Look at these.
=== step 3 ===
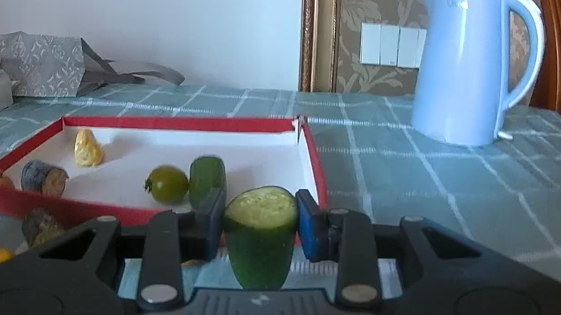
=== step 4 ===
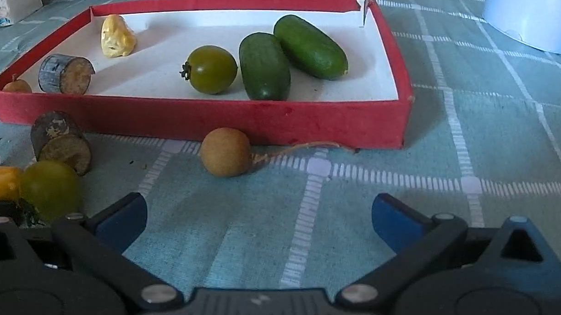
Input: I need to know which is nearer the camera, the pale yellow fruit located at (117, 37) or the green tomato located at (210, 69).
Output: The green tomato is closer.
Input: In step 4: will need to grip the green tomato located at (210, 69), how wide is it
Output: My estimate is 36 millimeters.
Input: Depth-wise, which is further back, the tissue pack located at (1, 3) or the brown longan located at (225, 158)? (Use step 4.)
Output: It would be the tissue pack.
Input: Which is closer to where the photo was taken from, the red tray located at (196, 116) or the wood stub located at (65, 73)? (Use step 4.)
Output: The red tray is nearer the lens.
